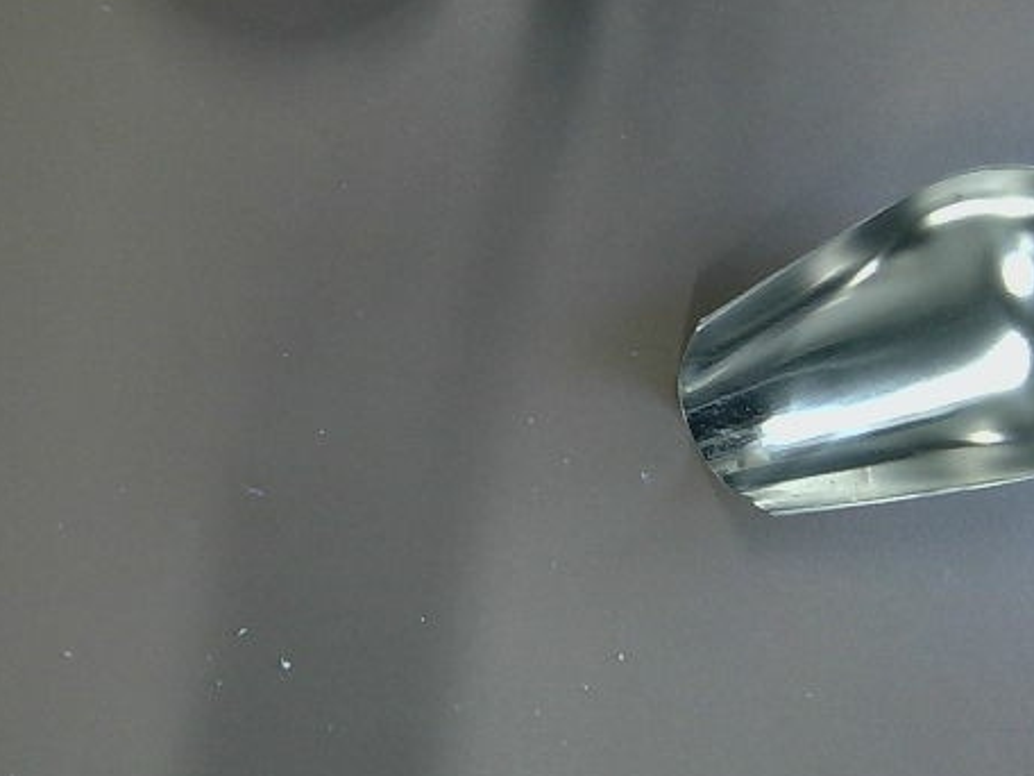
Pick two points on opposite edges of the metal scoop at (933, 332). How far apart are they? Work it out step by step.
Physical span ≈ 9.4 cm
Edge pixels: (913, 193), (956, 490)
Span in the image = √((956 − 913)² + (490 − 193)²) = 300 px
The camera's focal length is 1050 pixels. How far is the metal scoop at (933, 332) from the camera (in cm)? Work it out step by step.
Depth = focal length × physical span / span in the image = 1050 × 9.4 / 300 = 32.9 cm
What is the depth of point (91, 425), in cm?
38.1
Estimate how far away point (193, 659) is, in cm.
37.3
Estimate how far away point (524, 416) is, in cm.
36.9
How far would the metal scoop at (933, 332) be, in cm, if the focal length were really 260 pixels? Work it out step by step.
Depth = focal length × physical span / span in the image = 260 × 9.4 / 300 = 8.1 cm
